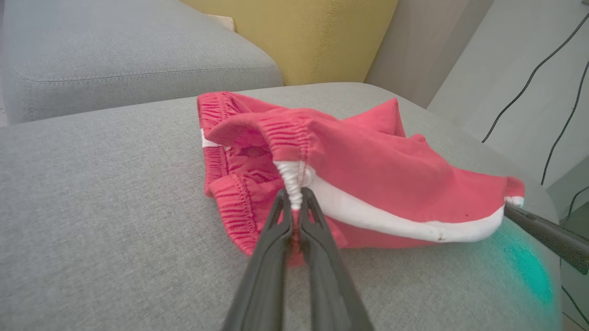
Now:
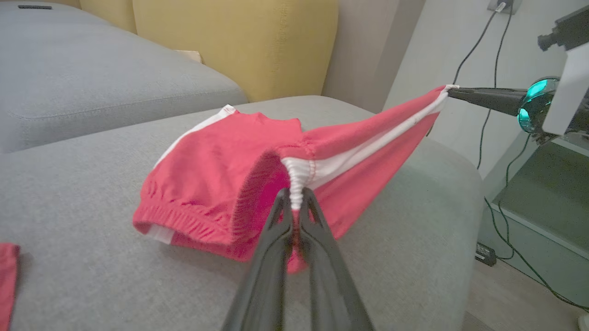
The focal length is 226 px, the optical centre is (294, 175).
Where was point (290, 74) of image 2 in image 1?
[336, 54]
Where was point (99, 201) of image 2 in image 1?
[94, 229]
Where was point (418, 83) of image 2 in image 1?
[478, 80]
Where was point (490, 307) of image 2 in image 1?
out of view
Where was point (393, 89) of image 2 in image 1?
[446, 84]
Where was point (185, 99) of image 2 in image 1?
[215, 72]
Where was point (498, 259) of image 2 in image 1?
hidden
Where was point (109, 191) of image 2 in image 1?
[111, 211]
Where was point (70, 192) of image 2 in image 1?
[55, 208]
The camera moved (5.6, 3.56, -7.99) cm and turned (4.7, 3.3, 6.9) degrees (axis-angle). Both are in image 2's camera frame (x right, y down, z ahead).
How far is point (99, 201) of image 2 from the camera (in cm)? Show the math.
Same point in image 1: (94, 229)
Lens distortion: too large to triangulate
Depth ≈ 20.4 cm
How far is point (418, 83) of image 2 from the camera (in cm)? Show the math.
Same point in image 1: (478, 80)
Lens distortion: too large to triangulate
Depth ≈ 94.1 cm
